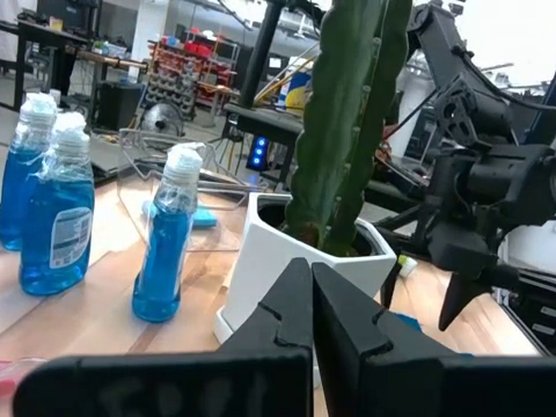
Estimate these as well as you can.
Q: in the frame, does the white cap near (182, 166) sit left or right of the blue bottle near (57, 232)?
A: Right
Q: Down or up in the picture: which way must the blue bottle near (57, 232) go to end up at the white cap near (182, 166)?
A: Up
